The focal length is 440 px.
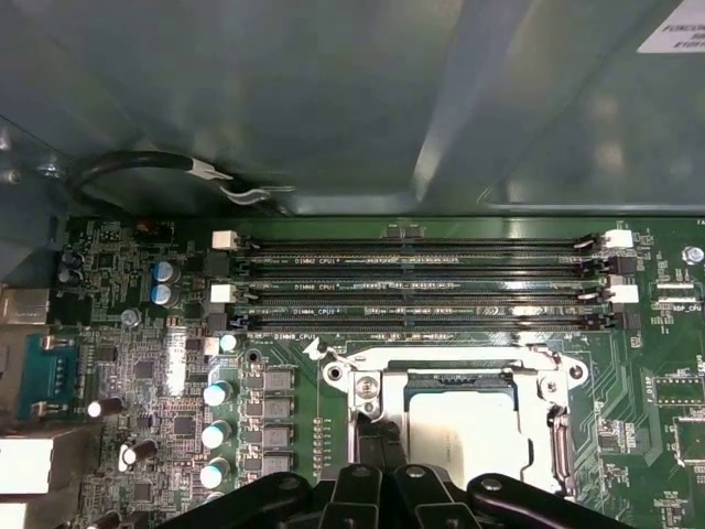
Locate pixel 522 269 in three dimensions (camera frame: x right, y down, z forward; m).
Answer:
(0.068, 0.000, 0.174)

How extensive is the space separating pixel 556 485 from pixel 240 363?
12.7 centimetres

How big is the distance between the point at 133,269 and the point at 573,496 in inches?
7.51

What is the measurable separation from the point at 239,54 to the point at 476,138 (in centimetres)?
6.5

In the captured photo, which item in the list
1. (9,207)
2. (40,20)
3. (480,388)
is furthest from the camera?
(480,388)

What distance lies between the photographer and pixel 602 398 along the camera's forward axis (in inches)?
6.63

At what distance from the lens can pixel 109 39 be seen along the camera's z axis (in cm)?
8.0

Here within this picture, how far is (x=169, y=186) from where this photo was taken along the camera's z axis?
0.477 feet

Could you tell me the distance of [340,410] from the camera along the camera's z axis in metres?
0.168

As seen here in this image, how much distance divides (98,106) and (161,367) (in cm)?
10.4

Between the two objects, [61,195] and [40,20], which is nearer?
[40,20]

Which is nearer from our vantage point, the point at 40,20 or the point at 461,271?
the point at 40,20

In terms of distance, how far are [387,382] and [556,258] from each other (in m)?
0.084

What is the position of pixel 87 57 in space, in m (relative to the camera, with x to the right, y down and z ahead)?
(-0.053, -0.042, 0.086)

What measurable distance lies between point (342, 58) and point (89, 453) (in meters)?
0.165

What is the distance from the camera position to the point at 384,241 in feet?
0.582

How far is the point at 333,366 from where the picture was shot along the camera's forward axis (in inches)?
6.67

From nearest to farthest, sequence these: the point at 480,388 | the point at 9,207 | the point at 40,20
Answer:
the point at 40,20 → the point at 9,207 → the point at 480,388

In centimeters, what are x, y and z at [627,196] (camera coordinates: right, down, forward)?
(10.3, -2.7, 16.2)

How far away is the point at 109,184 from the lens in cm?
13.3

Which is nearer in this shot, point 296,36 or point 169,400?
point 296,36

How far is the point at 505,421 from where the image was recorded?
0.160 m

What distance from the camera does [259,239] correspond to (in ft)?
0.580
